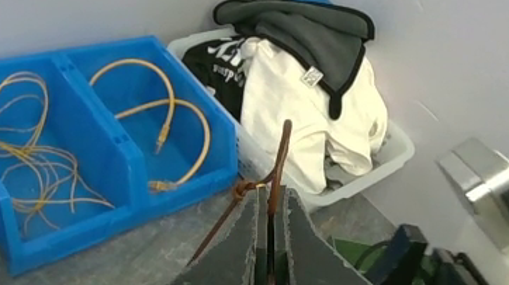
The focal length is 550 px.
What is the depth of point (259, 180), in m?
0.777
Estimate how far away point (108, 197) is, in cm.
67.5
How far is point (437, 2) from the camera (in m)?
0.768
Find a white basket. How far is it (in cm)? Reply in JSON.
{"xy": [253, 164], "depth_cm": 76.7}
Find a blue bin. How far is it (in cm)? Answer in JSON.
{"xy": [120, 162], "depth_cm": 63.2}
